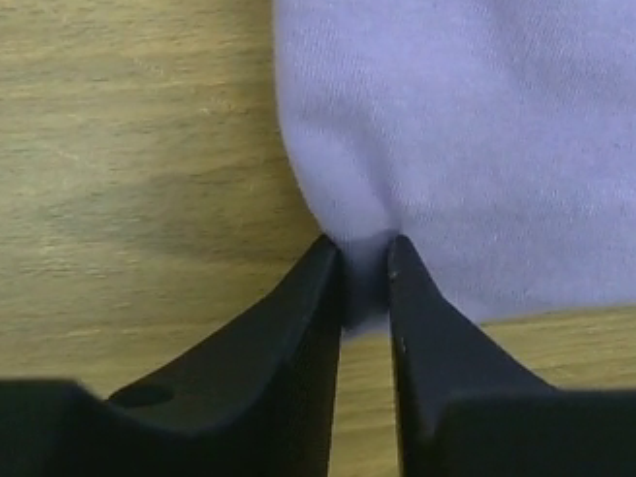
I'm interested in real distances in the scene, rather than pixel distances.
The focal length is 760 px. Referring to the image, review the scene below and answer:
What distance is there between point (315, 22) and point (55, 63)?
0.047 m

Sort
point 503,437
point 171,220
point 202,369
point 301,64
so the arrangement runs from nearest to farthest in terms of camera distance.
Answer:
point 503,437
point 202,369
point 301,64
point 171,220

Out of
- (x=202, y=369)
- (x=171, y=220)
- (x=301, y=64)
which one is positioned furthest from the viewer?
(x=171, y=220)

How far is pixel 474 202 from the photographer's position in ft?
0.468

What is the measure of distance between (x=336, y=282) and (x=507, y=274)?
0.037 m

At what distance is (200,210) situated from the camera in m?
0.151

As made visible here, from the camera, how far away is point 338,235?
0.478 ft

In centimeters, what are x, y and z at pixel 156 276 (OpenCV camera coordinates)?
(-3.2, 0.7, 15.6)

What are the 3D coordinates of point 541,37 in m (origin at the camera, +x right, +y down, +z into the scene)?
(0.040, -0.036, 0.129)

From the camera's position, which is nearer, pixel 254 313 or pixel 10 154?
pixel 254 313

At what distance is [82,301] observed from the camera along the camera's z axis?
0.157 meters

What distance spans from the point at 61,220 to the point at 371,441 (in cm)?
8.3

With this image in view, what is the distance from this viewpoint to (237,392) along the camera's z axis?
0.080 m

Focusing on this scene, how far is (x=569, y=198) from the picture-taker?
14.2 cm

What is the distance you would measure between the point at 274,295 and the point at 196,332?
0.169ft

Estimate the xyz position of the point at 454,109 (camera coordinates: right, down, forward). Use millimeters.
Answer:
(25, -23, 135)

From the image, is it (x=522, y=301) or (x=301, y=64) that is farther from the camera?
(x=522, y=301)

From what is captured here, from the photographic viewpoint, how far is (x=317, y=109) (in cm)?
13.3

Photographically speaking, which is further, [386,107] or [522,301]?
[522,301]

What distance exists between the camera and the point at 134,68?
0.138 metres

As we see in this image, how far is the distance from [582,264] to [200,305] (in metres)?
0.078

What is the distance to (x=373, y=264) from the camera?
5.88 inches

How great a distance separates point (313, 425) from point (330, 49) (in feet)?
0.204
